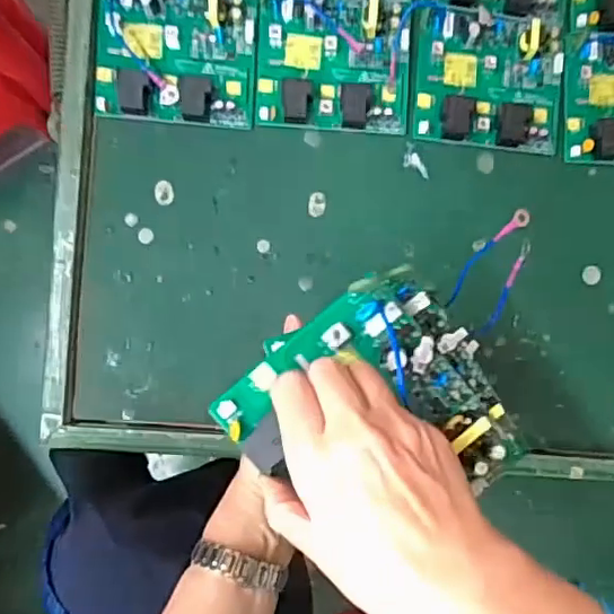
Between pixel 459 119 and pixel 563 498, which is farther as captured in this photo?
pixel 563 498

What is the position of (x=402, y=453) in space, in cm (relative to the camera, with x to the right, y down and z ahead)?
(4.0, 6.1, 25.5)

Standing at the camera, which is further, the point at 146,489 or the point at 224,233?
the point at 224,233

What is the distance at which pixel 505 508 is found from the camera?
34.68 inches

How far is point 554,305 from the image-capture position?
0.572m

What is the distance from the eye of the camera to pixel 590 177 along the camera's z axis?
0.585m

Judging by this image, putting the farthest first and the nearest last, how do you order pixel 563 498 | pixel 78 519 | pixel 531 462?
pixel 563 498, pixel 531 462, pixel 78 519

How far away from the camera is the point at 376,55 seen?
583 mm

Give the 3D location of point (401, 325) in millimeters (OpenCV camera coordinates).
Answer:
(51, 11, 341)

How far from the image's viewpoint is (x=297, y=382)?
0.935 feet

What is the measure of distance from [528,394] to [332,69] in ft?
1.113

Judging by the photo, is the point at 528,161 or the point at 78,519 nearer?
the point at 78,519

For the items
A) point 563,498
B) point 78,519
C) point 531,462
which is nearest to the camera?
point 78,519

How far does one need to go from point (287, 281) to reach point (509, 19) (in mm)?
306

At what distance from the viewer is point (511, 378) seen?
1.871ft

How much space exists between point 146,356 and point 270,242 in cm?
14.7

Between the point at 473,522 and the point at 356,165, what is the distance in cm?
39.4

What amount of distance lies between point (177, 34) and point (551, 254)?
14.96 inches

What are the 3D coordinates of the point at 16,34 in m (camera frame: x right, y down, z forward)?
(-0.343, -0.320, 0.842)

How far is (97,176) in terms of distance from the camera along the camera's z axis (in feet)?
1.886

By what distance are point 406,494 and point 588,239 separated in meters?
0.423

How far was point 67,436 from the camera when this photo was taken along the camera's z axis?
1.784 ft

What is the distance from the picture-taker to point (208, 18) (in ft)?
1.907
